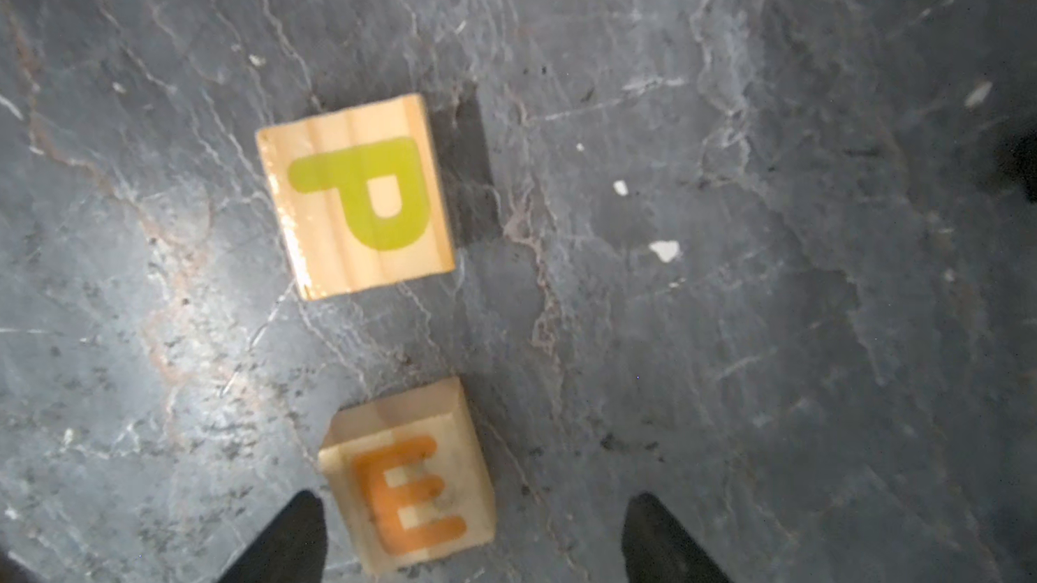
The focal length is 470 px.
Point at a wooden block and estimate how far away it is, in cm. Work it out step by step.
Pixel: (401, 456)
Edges: (336, 500), (482, 456)
Size in pixels = sqrt((482 - 336)^2 + (500 - 456)^2) = 152 px
Physical size: about 3.1 cm
Distance from the camera = focal length * physical size / size in pixels = 470 * 3.1 / 152 = 9.6 cm
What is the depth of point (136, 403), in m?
0.105
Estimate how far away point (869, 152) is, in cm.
9.7
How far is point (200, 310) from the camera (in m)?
0.101
